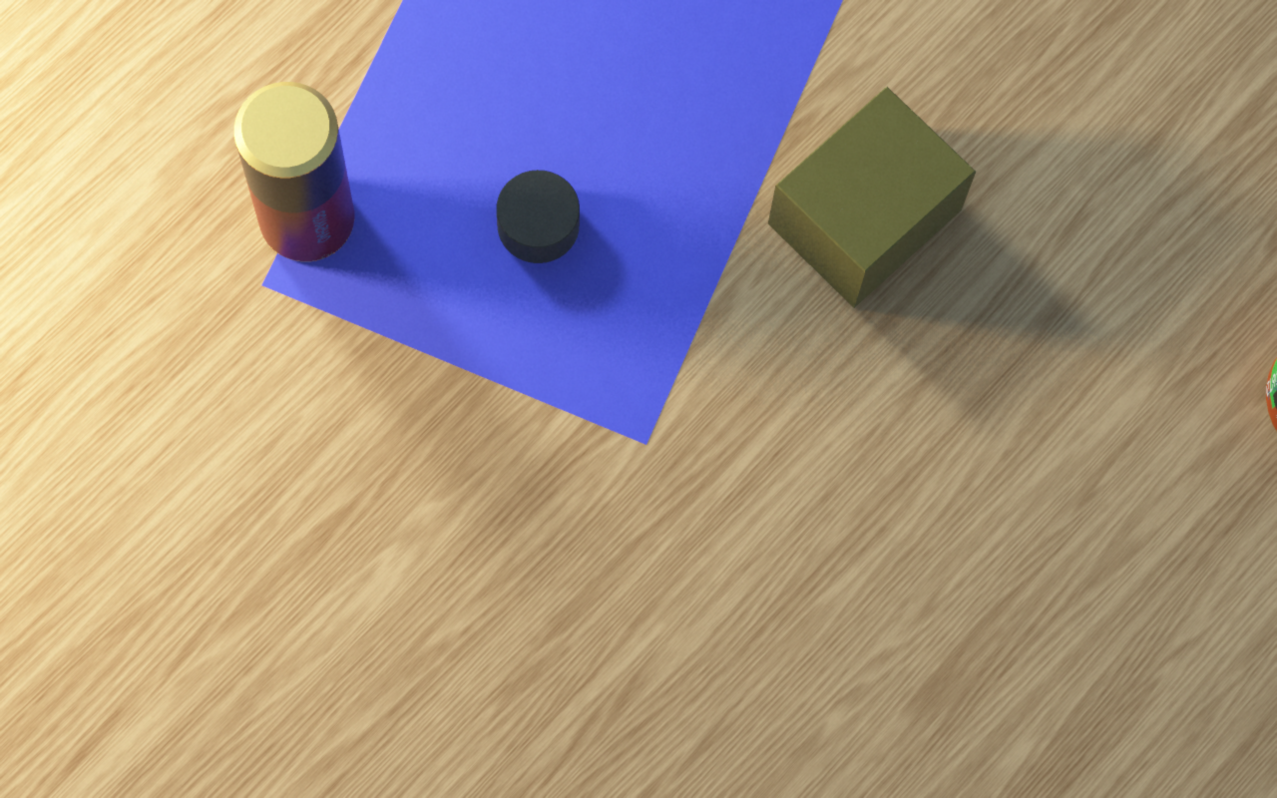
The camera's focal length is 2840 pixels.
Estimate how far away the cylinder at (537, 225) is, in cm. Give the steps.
Physical span: about 5.1 cm
Edges: (537, 170), (537, 262)
Span in the image = 262 - 170 = 92 px
Distance = focal length * physical span / span in the image = 2840 * 5.1 / 92 = 157.4 cm
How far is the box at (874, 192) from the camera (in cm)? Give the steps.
Physical span: about 10.1 cm
Edges: (802, 258), (937, 135)
Span in the image = sqrt((937 - 802)^2 + (258 - 135)^2) = 183 px
Distance = focal length * physical span / span in the image = 2840 * 10.1 / 183 = 156.7 cm
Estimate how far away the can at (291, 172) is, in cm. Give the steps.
Physical span: about 5.1 cm
Edges: (246, 181), (344, 162)
Span in the image = sqrt((344 - 246)^2 + (181 - 162)^2) = 100 px
Distance = focal length * physical span / span in the image = 2840 * 5.1 / 100 = 144.8 cm
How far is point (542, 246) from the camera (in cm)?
155.1
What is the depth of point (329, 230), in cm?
153.7
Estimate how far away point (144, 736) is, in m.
1.49
